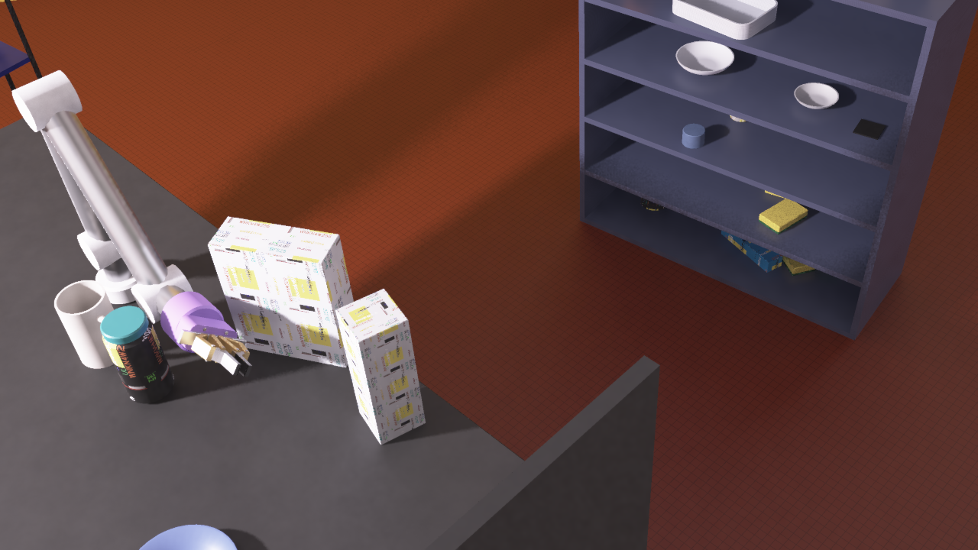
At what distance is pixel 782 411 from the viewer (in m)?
2.477

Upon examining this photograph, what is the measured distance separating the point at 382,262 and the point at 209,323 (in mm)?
1539

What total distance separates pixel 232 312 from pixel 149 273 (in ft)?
0.419

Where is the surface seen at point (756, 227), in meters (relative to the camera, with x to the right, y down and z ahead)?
(0.682, -0.122, 2.665)

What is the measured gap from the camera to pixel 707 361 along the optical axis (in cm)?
260.4

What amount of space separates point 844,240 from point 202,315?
5.734 feet

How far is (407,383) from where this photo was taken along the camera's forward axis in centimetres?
135.6

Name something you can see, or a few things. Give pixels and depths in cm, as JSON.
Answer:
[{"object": "mug", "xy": [86, 321], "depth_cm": 147.4}]

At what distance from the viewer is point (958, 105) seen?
3302 millimetres

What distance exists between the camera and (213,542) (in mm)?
1295

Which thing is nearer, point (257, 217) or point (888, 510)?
point (888, 510)

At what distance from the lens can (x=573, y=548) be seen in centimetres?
110.6

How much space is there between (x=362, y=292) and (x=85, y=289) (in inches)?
53.71

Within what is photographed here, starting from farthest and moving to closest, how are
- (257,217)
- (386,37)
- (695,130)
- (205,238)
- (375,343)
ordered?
1. (386,37)
2. (257,217)
3. (695,130)
4. (205,238)
5. (375,343)

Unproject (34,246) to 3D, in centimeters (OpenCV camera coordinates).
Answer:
(-76.1, -4.8, 175.1)

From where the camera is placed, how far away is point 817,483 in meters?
2.326

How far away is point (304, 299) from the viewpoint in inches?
56.22

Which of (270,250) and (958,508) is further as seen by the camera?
(958,508)
